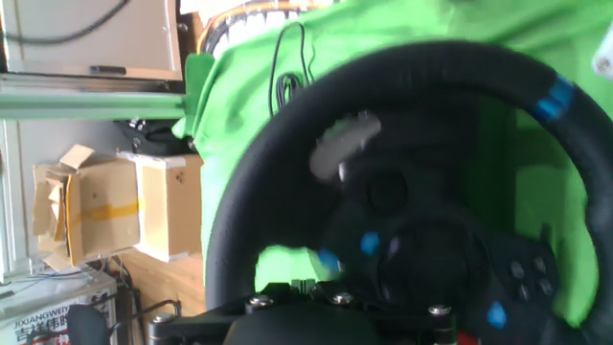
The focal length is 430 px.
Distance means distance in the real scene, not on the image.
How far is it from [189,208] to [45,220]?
52.0cm

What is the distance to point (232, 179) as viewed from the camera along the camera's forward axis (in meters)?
0.23

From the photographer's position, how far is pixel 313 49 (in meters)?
0.51

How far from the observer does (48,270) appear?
170.5 centimetres

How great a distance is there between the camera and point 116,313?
269.7cm

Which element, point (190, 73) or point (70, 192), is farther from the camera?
point (70, 192)

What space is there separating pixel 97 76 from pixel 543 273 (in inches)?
68.74

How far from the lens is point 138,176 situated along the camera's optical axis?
173.7cm

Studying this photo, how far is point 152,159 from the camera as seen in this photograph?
1.65m

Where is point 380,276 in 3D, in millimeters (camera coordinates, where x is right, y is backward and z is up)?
(43, -261, -65)

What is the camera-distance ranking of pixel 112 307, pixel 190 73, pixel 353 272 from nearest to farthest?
pixel 353 272
pixel 190 73
pixel 112 307

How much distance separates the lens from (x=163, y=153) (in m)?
1.68

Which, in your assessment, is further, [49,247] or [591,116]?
[49,247]

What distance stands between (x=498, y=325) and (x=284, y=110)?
186 mm

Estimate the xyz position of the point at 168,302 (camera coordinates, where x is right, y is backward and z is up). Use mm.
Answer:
(-789, -2426, -746)

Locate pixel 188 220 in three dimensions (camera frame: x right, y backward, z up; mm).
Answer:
(-475, -1697, -205)

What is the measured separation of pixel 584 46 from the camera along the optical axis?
33.4cm

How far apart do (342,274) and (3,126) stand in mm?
1681

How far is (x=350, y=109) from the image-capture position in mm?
232

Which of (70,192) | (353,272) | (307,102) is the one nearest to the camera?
(307,102)

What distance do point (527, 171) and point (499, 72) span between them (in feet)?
0.56

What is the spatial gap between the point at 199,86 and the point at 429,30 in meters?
0.32

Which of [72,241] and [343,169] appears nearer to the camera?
[343,169]
